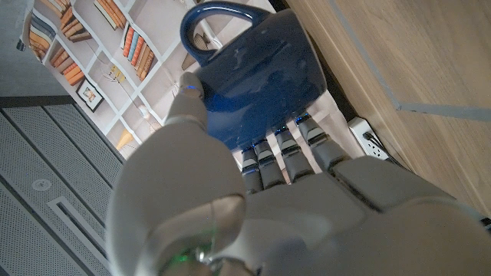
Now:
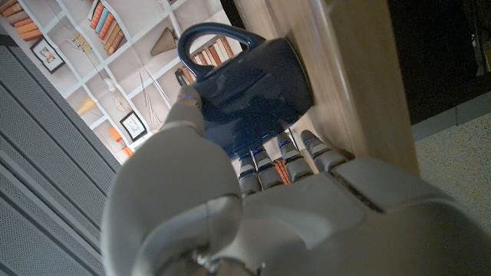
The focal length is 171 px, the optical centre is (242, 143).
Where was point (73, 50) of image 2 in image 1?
[110, 84]
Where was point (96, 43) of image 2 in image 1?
[129, 71]
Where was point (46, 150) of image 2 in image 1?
[98, 191]
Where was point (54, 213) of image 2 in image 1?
[104, 257]
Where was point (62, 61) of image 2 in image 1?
[101, 98]
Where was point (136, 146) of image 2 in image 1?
hidden
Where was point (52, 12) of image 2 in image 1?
[91, 51]
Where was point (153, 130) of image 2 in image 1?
hidden
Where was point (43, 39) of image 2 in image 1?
[85, 80]
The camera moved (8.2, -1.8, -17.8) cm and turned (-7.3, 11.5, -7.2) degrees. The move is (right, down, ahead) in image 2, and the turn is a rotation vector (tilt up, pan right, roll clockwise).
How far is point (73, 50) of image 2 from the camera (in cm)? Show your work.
Match in image 1: (110, 84)
Lens distortion: small, but non-square pixels can throw off triangulation
Depth by eye ≈ 72.7 cm
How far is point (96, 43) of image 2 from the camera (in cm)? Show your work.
Match in image 1: (129, 71)
Lens distortion: small, but non-square pixels can throw off triangulation
Depth by eye ≈ 71.3 cm
